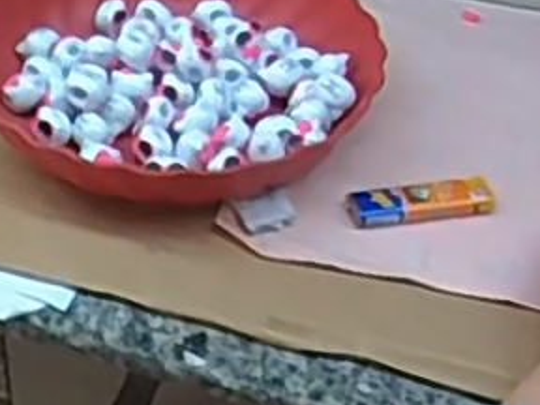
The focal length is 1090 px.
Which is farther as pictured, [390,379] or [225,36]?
[225,36]

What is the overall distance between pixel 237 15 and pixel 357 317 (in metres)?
0.250

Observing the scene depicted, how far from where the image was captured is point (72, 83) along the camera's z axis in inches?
24.44

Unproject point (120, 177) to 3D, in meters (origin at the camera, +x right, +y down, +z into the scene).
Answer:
(-0.077, -0.013, 0.561)

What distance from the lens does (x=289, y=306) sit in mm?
556

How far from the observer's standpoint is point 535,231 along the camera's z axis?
61.1 centimetres

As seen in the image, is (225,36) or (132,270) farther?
(225,36)

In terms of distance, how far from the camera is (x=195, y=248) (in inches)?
22.91

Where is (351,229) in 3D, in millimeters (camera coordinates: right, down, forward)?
(43, 14, 599)

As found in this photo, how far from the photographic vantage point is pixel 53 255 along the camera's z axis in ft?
1.853

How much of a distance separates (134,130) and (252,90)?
76mm

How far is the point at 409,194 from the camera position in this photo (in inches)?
24.09

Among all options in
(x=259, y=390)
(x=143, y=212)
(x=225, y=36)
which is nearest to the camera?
(x=259, y=390)

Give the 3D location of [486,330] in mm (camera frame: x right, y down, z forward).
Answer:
(106, 63, 558)

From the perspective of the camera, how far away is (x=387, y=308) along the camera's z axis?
0.560 meters

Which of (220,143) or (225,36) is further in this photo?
(225,36)

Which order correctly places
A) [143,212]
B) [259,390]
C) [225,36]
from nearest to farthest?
[259,390], [143,212], [225,36]

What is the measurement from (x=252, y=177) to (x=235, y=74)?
4.55 inches

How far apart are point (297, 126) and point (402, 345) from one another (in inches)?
5.65

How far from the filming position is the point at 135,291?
55.7 centimetres

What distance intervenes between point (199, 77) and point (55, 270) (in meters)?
0.159

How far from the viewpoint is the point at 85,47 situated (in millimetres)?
669

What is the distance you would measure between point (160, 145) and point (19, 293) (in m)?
0.117
